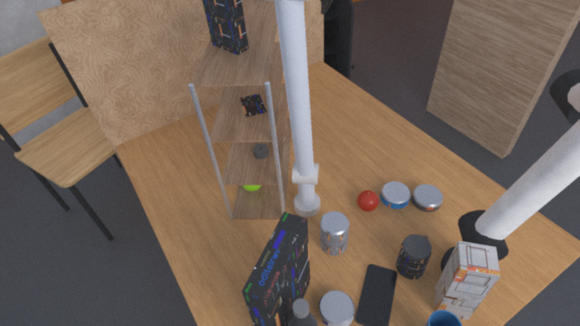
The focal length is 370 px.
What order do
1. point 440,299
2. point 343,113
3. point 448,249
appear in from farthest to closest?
1. point 343,113
2. point 448,249
3. point 440,299

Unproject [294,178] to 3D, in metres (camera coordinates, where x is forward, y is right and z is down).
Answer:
(0.983, 0.013, 0.041)

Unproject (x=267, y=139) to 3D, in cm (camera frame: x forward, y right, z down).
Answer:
(86.1, -5.2, -5.5)

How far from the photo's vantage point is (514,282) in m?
0.91

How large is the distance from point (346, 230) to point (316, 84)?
80.4 cm

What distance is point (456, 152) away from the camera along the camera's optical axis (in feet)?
7.11

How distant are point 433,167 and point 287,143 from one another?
0.49 meters

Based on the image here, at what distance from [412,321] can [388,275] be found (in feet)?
0.39

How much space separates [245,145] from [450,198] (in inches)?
24.87

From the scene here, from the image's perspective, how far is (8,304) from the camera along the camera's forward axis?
1.69m

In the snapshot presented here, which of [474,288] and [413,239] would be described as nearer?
[474,288]

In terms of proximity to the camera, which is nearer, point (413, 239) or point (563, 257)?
point (413, 239)

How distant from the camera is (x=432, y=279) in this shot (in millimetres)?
933

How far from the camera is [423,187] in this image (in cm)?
109.3

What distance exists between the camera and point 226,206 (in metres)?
1.05

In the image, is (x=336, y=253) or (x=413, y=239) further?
(x=336, y=253)

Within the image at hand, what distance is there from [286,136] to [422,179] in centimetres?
48.7

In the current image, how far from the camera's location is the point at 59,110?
2.21 meters

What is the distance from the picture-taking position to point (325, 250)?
3.241ft

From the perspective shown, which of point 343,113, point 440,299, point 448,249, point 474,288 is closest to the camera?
point 474,288

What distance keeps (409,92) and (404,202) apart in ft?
5.67

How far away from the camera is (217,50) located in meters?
0.85

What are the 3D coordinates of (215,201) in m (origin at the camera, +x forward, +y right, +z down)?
(1.152, -0.234, 0.120)
